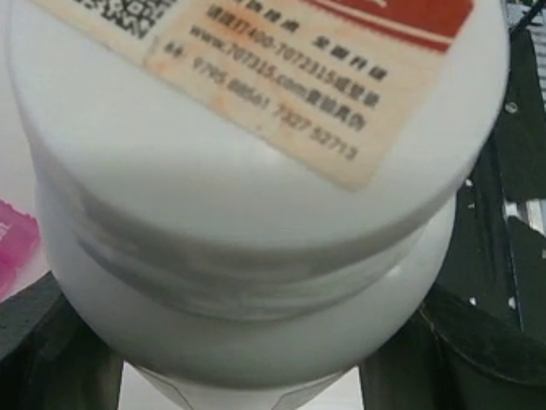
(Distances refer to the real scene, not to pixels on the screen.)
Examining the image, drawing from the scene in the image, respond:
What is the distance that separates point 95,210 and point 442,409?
54mm

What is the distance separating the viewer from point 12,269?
1.190ft

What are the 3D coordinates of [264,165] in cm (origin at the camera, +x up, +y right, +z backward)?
(0.3, -0.1, -4.4)

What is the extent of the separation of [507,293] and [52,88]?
0.42 metres

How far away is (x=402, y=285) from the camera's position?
73mm

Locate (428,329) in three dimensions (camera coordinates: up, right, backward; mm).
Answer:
(-17, 22, -90)

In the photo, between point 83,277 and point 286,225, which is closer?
point 286,225

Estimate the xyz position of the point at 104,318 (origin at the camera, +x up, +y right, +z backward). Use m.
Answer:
(-0.013, -0.019, -0.073)

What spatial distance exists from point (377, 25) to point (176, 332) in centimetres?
3.7

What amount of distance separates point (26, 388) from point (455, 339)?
0.06m

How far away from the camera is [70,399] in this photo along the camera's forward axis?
0.10 m

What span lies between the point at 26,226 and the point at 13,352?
0.31 metres

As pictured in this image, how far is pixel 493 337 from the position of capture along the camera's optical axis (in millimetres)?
88

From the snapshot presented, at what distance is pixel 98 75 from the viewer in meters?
0.04

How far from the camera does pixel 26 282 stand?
38.0 centimetres

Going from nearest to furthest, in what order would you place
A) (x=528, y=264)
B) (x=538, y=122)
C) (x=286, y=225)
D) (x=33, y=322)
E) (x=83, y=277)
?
(x=286, y=225)
(x=83, y=277)
(x=33, y=322)
(x=528, y=264)
(x=538, y=122)

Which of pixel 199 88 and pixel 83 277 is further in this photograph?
pixel 83 277

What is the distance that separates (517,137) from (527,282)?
10.9 cm

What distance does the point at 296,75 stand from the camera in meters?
0.05

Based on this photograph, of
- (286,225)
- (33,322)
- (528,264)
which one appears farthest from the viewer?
(528,264)

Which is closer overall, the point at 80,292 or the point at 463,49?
the point at 463,49

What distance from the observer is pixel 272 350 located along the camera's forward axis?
66mm

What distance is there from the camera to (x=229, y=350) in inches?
2.58
